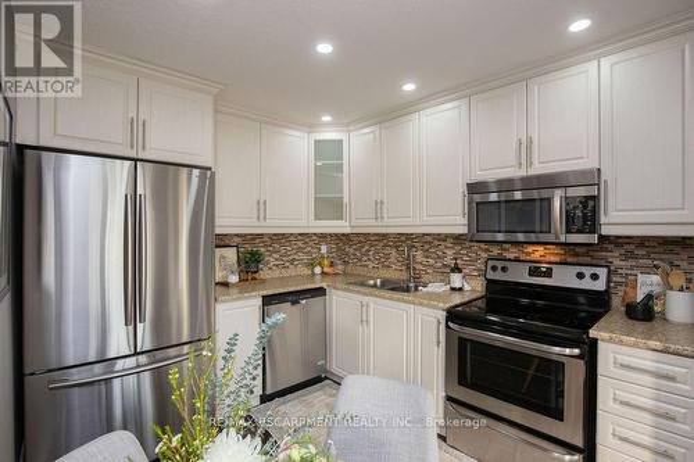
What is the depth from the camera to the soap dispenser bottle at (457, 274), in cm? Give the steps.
Edges: (456, 258), (456, 291)
Physical size across the view ~ 25.1 cm
Size in pixels = 291 - 258 = 33 px
Focal length ~ 340 px
Depth = focal length * physical size / size in pixels = 340 * 25.1 / 33 = 258.6 cm
